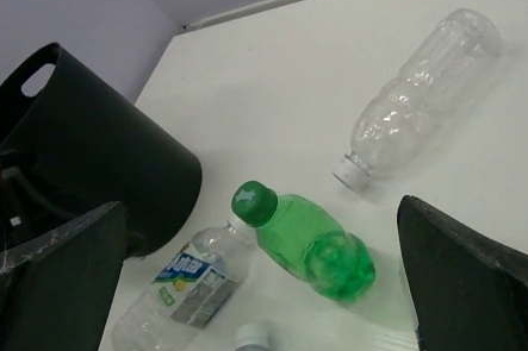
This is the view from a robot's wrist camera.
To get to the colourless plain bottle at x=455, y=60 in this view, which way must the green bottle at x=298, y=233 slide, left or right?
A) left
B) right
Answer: B) right
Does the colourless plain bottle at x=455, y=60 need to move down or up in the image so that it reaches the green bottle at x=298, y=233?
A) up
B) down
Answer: B) down
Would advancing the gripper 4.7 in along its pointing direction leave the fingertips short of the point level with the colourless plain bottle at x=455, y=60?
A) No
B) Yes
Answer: B) Yes
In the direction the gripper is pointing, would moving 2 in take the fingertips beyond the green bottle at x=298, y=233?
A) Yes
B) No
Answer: B) No
